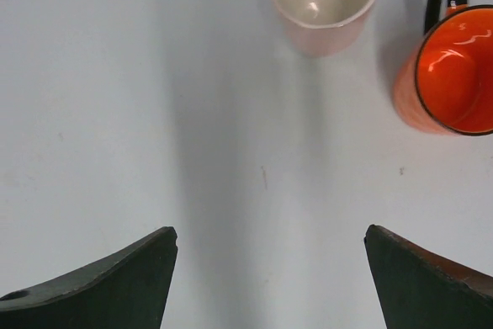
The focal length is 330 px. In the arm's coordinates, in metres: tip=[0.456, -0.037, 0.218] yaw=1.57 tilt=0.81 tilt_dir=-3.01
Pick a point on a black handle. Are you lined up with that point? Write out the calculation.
Black handle: pixel (432, 13)
Where the gripper would land if lowered straight down: (298, 193)
Gap right in the picture ~ 0.115 m
Gap up in the picture ~ 0.156 m
Picture right, in the arm's axes = (cos(yaw), sin(yaw)) = (cos(1.57), sin(1.57)) = (0.001, 1.000)
Picture up, in the arm's axes = (-sin(yaw), cos(yaw)) = (-1.000, 0.001)
Move = gap right * picture right + gap up * picture up = 0.115 * (0.001, 1.000) + 0.156 * (-1.000, 0.001) = (-0.156, 0.115) m
Target = tip + move = (0.456, -0.037) + (-0.156, 0.115) = (0.300, 0.078) m
Length of the move = sqrt((-0.156)**2 + 0.115**2) = 0.194 m
Lined up (within 0.02 m)? 0.194 >= 0.02, so no
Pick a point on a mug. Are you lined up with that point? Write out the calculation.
Mug: pixel (468, 82)
Where the gripper would land if lowered straight down: (298, 193)
Gap right in the picture ~ 0.157 m
Gap up in the picture ~ 0.105 m
Picture right, in the arm's axes = (cos(yaw), sin(yaw)) = (cos(1.57), sin(1.57)) = (0.001, 1.000)
Picture up, in the arm's axes = (-sin(yaw), cos(yaw)) = (-1.000, 0.001)
Move = gap right * picture right + gap up * picture up = 0.157 * (0.001, 1.000) + 0.105 * (-1.000, 0.001) = (-0.105, 0.157) m
Target = tip + move = (0.456, -0.037) + (-0.105, 0.157) = (0.351, 0.120) m
Length of the move = sqrt((-0.105)**2 + 0.157**2) = 0.189 m
Lined up (within 0.02 m)? 0.189 >= 0.02, so no
